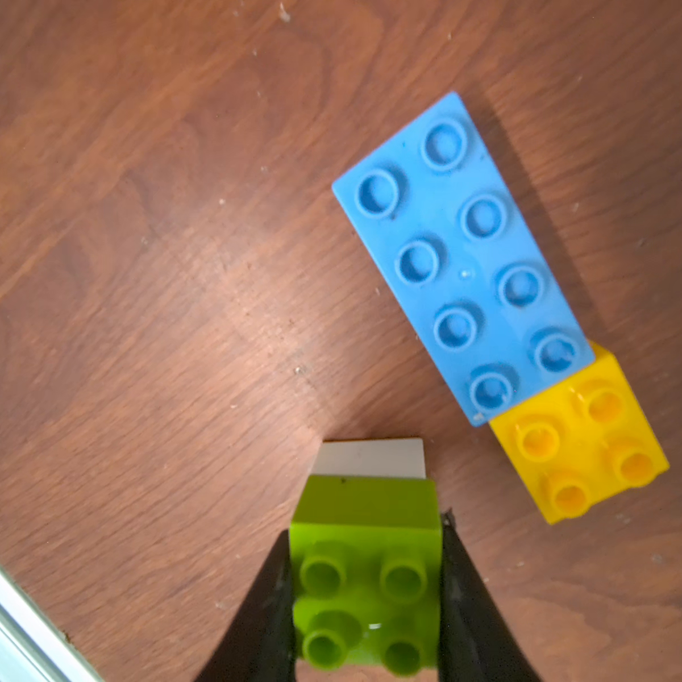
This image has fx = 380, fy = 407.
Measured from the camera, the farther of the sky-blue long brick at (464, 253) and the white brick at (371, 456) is the white brick.
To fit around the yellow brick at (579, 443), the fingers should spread 3cm.
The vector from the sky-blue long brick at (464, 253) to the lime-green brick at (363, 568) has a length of 6cm.
